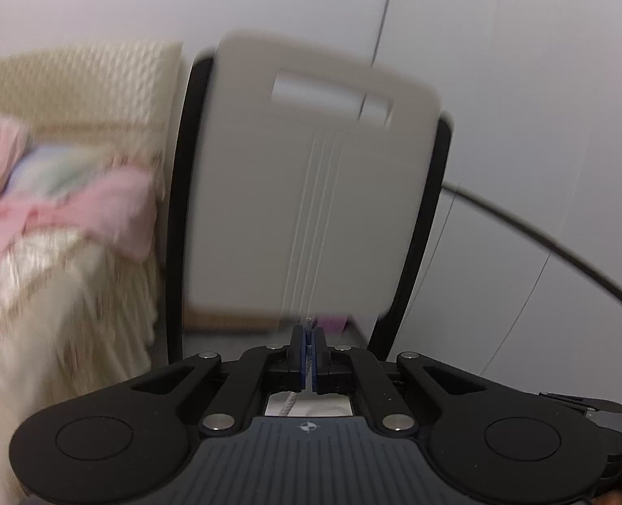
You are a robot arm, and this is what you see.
* **viewer distance to the point at (254, 39) (metres):** 0.272
* **viewer distance to the point at (314, 107) (metres):** 0.315
* **viewer distance to the point at (426, 81) (metres):** 0.930
* **viewer distance to the point at (189, 66) (metres):** 1.012
* **viewer distance to the point at (456, 25) (metres):** 0.743
* **viewer distance to the point at (102, 101) (metres):** 0.835
* **the point at (398, 137) depth value (metres):** 0.350
* **distance from the point at (398, 137) to the point at (426, 81) (metres):** 0.816
